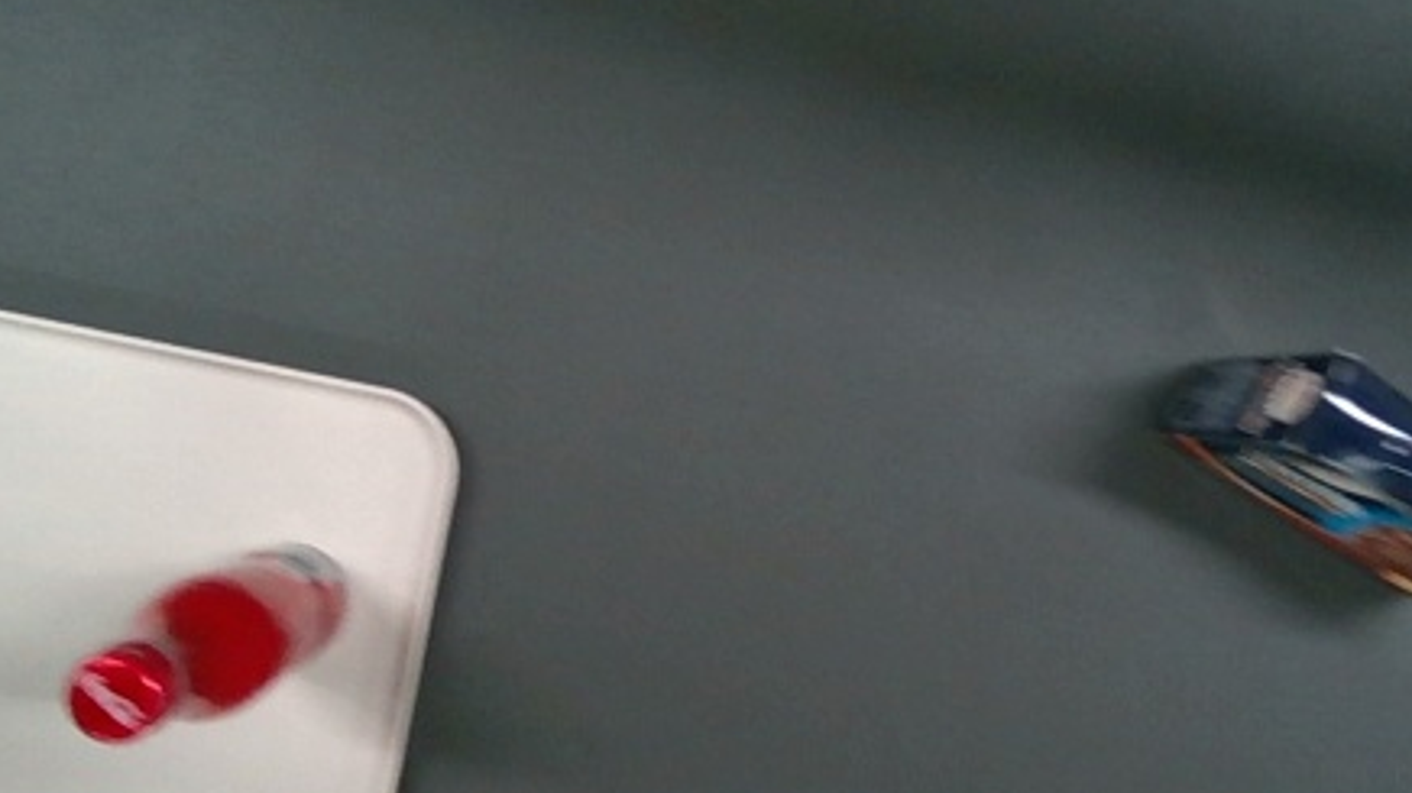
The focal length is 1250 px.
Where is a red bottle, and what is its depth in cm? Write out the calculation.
Pixel: (221, 632)
Endpoints: (182, 581), (231, 708)
Span in pixels = √((231 − 182)² + (708 − 581)²) = 136 px
Real span ≈ 4.8 cm
Distance from the camera = focal length × real span ÷ span in pixels = 1250 × 4.8 ÷ 136 = 44.1 cm
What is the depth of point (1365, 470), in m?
0.475
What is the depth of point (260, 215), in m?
0.541
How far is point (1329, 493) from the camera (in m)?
0.517
